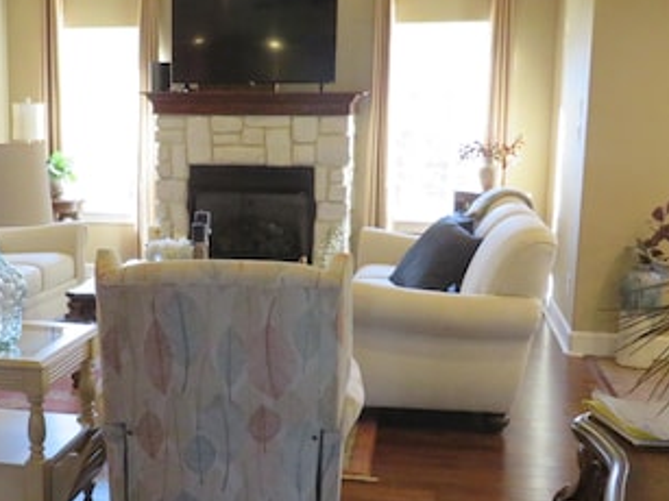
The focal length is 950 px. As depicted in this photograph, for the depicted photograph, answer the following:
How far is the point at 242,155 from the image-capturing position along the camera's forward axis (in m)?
7.27

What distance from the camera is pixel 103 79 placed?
7.64 meters

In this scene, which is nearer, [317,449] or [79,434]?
[317,449]

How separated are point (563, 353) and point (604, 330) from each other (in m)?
0.27

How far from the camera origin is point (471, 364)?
4.25 metres

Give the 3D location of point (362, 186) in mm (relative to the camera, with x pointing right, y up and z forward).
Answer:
(206, 495, 7475)

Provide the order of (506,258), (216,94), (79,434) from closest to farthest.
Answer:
(79,434), (506,258), (216,94)

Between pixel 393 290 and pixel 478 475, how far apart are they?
86cm

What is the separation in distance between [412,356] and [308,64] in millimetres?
3559

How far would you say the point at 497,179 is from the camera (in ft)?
23.9

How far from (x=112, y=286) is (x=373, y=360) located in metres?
2.01

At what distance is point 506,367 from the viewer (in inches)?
167

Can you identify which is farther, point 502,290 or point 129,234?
point 129,234

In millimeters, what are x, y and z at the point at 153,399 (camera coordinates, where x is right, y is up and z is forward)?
(-497, -412, 2569)

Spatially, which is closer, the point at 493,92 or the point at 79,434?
the point at 79,434

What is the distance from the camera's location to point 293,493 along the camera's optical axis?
2682mm

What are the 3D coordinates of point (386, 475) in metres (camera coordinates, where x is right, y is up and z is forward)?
(0.20, -0.89, 3.80)

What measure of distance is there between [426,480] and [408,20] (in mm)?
4426

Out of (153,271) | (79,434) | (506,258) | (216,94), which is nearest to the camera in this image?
(153,271)

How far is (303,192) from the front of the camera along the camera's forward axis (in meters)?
7.34

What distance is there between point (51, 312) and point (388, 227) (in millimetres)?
2847

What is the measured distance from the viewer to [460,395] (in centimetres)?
430

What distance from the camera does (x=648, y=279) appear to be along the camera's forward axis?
5613mm
